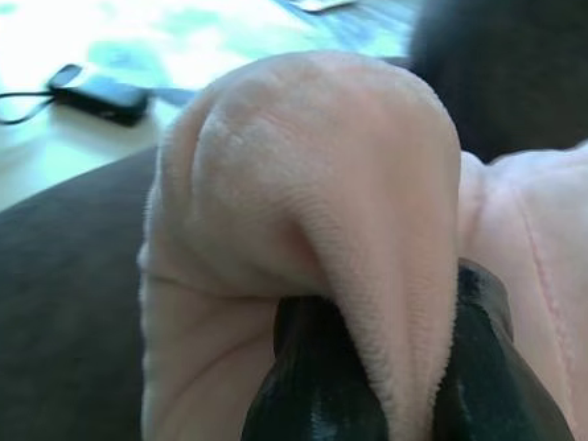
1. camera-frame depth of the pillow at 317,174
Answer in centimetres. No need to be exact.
6 cm.
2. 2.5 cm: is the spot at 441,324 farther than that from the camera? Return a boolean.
true
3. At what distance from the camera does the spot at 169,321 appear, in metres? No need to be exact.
About 0.11 m from the camera.
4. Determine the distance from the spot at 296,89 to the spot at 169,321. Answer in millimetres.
roughly 64 mm
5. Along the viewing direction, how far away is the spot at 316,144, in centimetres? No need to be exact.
Estimated at 6 cm.
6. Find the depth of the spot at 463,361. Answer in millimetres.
Around 58 mm.
